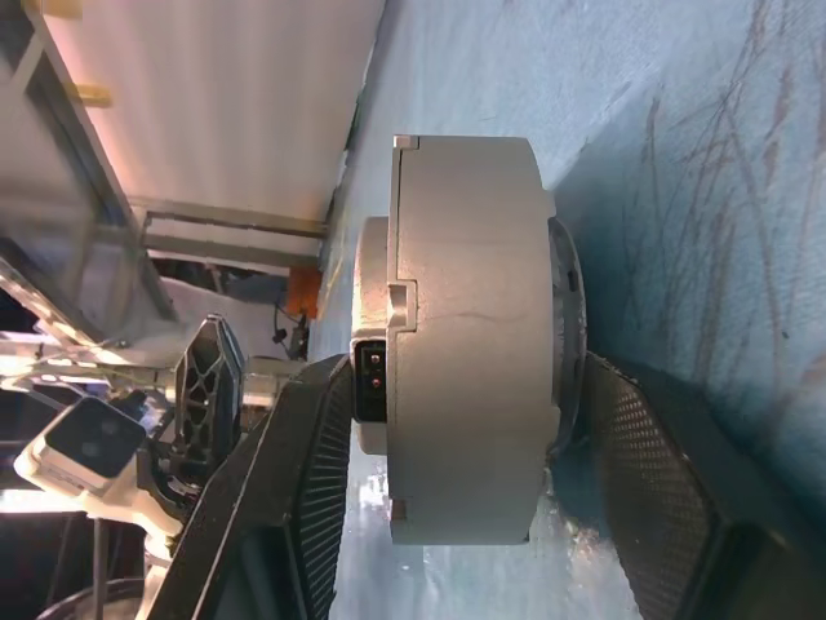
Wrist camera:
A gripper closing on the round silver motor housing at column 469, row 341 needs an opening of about 45 millimeters.
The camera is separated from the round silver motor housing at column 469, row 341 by 85 millimeters.
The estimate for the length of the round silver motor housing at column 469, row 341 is 85 millimeters.
